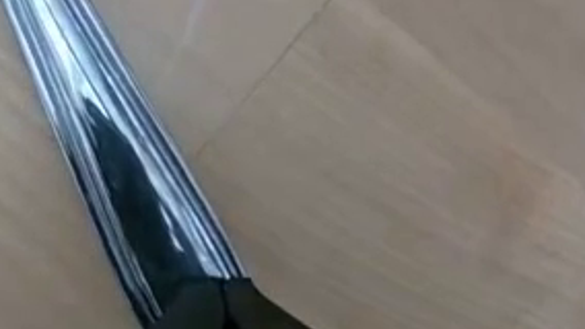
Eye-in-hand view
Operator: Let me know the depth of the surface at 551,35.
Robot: 11.8 centimeters.
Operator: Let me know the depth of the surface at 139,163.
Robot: 10.0 centimeters.
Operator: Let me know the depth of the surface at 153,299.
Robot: 10.0 centimeters.
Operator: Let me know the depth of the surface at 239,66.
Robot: 10.6 centimeters.
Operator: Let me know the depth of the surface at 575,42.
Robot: 11.9 centimeters.
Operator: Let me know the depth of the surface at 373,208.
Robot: 11.0 centimeters.
